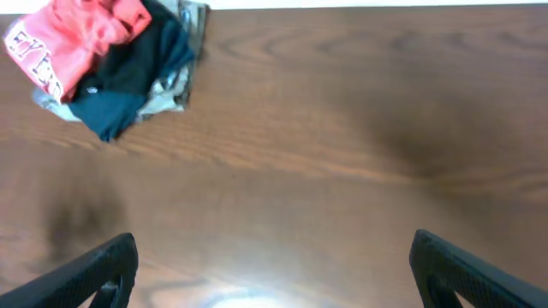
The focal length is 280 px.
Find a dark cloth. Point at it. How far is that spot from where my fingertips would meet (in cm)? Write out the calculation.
Where the fingertips would meet: pixel (270, 254), depth ≈ 9.5 cm
Dark cloth: pixel (141, 61), depth ≈ 46.0 cm
Forward = object depth - fingertip depth = 46.0 - 9.5 = 36.5 cm
Right of the fingertips ≈ -21.6 cm
Down from the fingertips ≈ -18.8 cm
Straight-line distance = √(forward² + right² + down²) = √(36.5² + (-21.6)² + (-18.8)²) = 46.4 cm
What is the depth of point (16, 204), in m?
0.521
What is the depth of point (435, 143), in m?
0.421
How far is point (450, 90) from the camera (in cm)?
44.4
